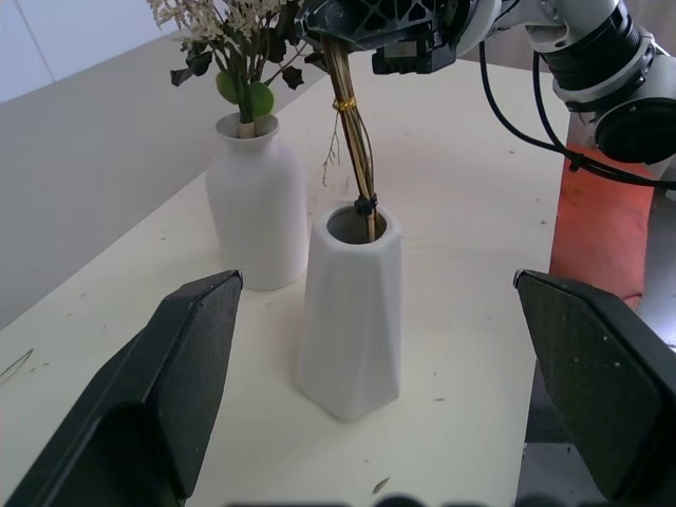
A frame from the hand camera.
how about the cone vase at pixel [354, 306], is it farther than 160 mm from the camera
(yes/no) yes
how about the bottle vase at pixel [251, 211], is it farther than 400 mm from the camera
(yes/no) no
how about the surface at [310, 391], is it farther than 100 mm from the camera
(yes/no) yes
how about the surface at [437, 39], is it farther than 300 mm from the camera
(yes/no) no
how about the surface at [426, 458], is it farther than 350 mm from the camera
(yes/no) no
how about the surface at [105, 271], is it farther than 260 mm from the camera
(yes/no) yes
